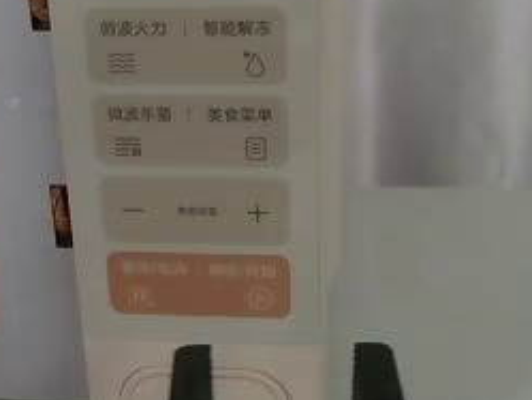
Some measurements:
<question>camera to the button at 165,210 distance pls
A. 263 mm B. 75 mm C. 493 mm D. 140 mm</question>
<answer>A. 263 mm</answer>
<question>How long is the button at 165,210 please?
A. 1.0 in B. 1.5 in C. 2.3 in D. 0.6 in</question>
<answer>C. 2.3 in</answer>
